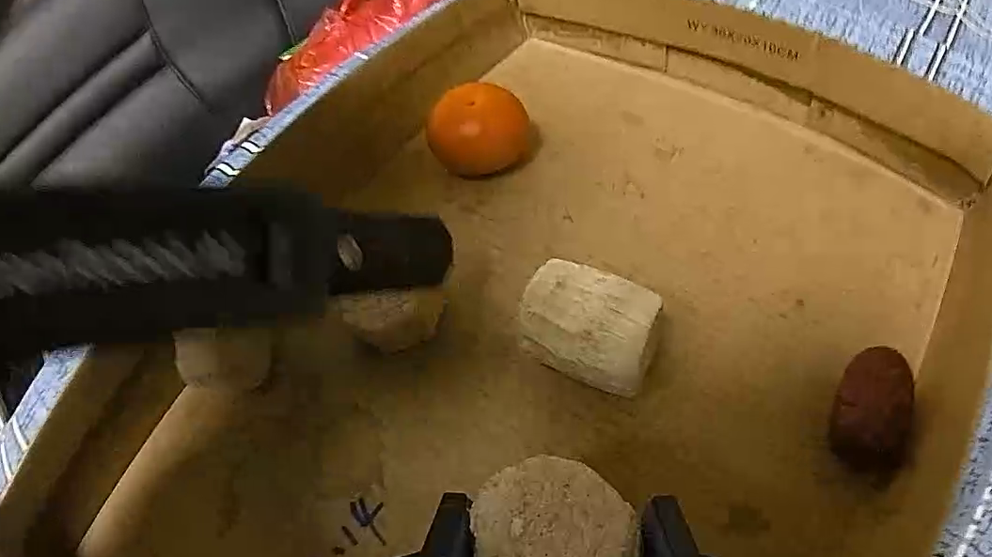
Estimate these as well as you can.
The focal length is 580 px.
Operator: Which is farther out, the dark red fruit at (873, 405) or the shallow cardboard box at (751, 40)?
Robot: the shallow cardboard box
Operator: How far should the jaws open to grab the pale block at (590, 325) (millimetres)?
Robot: 33 mm
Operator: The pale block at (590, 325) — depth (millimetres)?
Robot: 127 mm
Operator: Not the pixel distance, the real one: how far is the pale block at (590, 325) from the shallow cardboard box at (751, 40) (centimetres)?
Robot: 12 cm
